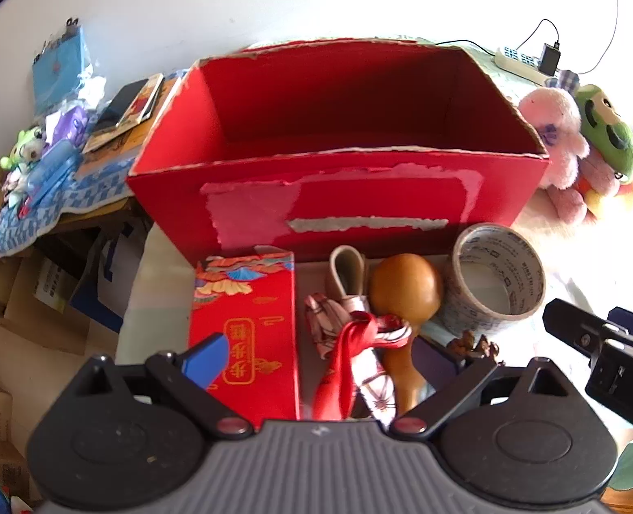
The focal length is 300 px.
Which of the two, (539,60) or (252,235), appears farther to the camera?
(539,60)

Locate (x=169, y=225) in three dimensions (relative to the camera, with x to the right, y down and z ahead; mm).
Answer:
(-115, -25, 218)

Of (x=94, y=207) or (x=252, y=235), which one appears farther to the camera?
(x=94, y=207)

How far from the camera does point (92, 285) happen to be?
29.26 inches

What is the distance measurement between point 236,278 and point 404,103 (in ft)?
0.892

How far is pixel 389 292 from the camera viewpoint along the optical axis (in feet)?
0.684

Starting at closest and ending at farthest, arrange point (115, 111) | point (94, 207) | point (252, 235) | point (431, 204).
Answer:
point (431, 204)
point (252, 235)
point (94, 207)
point (115, 111)

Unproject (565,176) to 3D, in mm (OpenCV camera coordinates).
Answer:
(264, -88, 233)

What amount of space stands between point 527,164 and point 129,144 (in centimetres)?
53.4

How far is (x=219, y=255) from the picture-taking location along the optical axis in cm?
25.7

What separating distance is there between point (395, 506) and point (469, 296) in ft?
0.571

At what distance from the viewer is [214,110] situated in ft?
1.038

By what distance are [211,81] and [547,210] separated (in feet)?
1.369

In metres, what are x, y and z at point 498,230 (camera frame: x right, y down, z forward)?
(0.147, -0.022, 0.213)

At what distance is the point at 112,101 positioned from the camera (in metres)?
0.468

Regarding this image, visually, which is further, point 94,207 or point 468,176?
point 94,207

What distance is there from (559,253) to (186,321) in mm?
391

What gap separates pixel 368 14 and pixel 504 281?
0.633 m

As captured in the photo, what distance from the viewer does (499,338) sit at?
0.726ft

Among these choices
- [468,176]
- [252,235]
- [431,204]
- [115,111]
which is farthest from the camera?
[115,111]

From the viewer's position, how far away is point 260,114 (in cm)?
33.3

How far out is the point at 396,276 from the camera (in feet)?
0.681

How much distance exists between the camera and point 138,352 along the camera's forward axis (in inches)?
9.68
